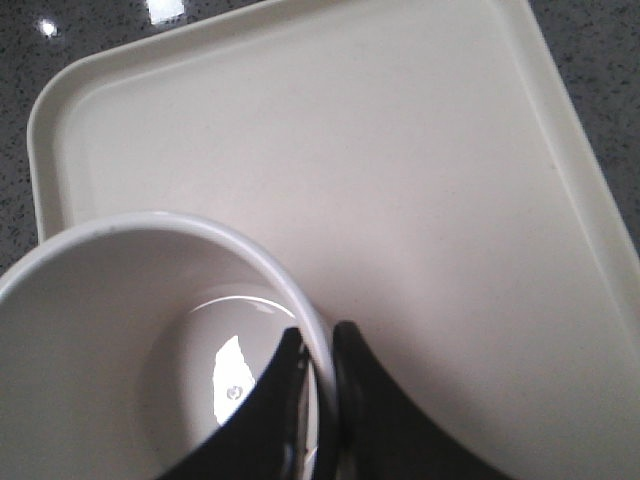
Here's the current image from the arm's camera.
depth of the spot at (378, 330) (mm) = 194
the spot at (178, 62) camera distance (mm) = 230
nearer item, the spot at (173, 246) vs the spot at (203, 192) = spot at (173, 246)
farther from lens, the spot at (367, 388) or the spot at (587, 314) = spot at (587, 314)
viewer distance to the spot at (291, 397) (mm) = 82
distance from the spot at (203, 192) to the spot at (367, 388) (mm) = 151
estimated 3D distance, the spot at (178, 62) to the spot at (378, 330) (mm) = 151
